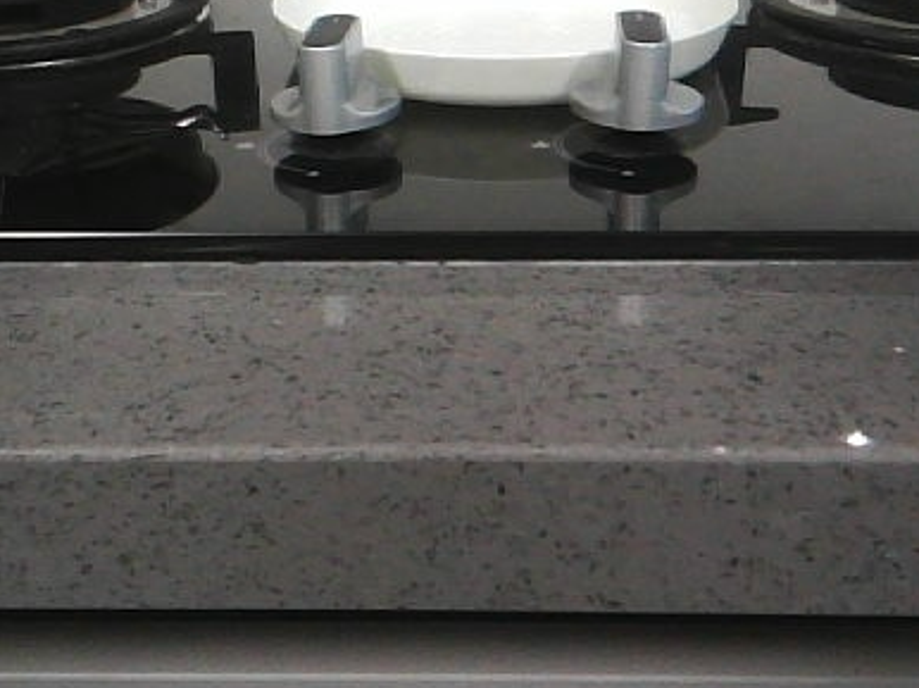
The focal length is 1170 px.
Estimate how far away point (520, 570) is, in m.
0.242
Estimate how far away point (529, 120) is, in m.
0.400
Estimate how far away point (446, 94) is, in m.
0.397
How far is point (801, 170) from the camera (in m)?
0.838
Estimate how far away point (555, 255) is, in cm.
31.0
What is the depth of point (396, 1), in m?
0.537
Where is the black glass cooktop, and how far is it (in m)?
(241, 144), 0.842 m
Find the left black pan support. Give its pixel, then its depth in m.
(170, 36), 0.493 m
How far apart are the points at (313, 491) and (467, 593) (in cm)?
4.0
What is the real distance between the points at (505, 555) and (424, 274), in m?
0.091
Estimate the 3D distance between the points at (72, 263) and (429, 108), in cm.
14.2
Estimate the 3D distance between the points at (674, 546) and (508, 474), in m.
0.038
